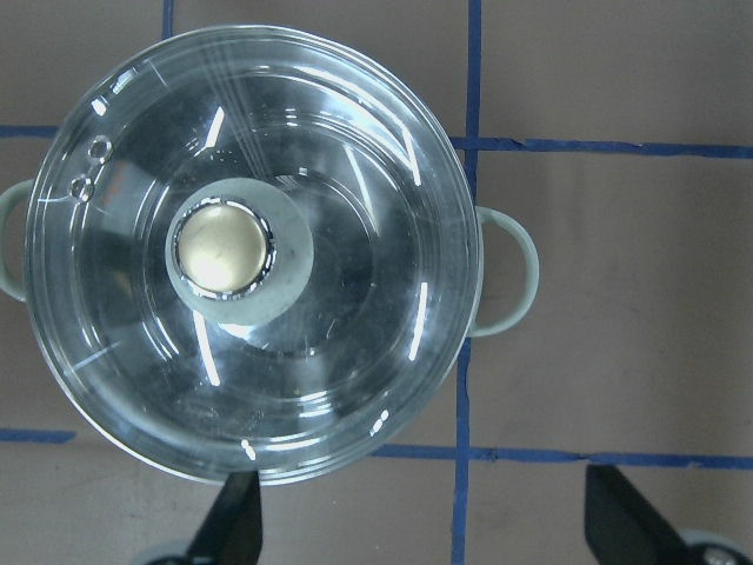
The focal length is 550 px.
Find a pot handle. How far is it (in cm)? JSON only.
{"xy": [487, 217], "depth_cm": 32.2}
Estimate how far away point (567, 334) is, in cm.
42.0
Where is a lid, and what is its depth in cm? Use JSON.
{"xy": [252, 244], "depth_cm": 23.6}
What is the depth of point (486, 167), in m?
0.423
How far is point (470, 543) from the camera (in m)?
0.417
